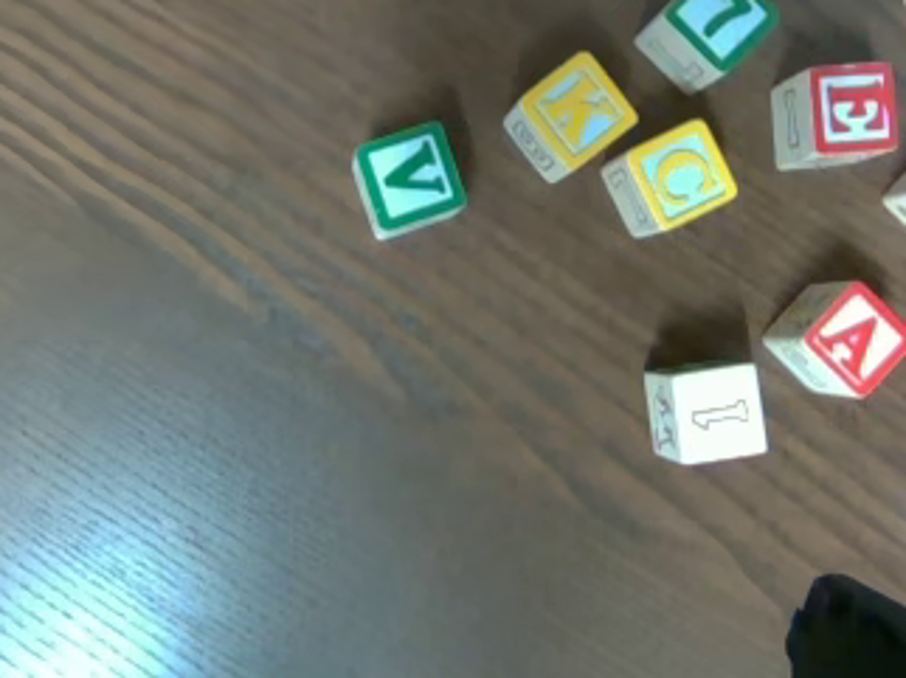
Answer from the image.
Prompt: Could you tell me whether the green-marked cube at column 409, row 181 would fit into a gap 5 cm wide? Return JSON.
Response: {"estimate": true}

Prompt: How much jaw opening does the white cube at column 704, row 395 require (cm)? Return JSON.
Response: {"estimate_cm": 3.5}

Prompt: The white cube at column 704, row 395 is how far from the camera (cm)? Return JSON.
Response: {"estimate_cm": 30.3}

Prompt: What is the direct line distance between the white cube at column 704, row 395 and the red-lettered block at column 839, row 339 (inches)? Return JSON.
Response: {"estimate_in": 2.0}

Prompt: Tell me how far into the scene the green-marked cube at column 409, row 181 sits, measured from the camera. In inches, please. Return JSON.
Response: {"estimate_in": 11.9}

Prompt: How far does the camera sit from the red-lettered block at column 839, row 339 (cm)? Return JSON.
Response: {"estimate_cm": 30.5}

